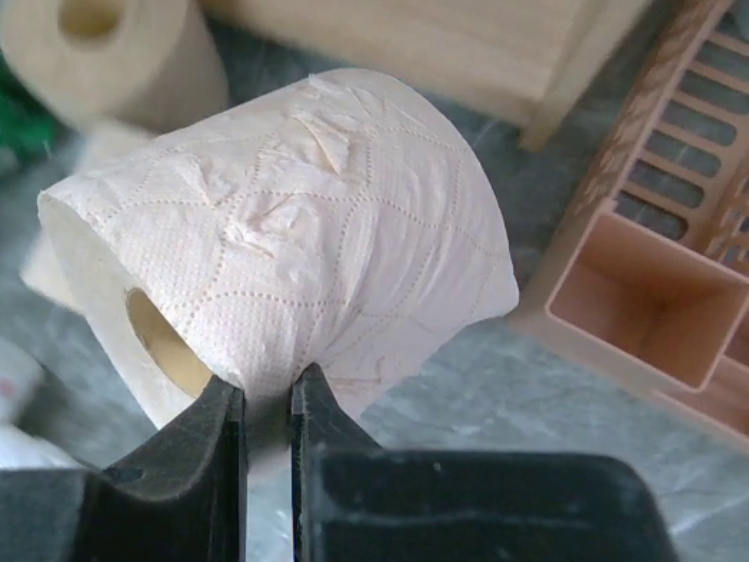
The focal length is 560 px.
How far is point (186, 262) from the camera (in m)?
0.128
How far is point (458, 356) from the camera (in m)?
0.374
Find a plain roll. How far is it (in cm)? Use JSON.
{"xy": [102, 39], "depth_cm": 33.4}
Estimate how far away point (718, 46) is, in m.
0.370
